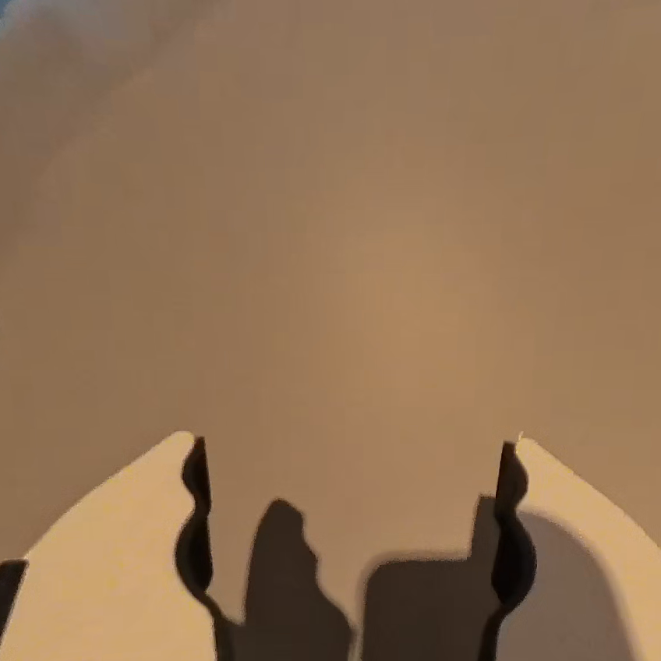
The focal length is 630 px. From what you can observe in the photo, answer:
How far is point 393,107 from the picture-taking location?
0.32 metres

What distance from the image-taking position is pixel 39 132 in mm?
383

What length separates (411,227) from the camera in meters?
0.28

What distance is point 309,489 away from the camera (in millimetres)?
225

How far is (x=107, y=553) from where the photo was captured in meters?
0.09
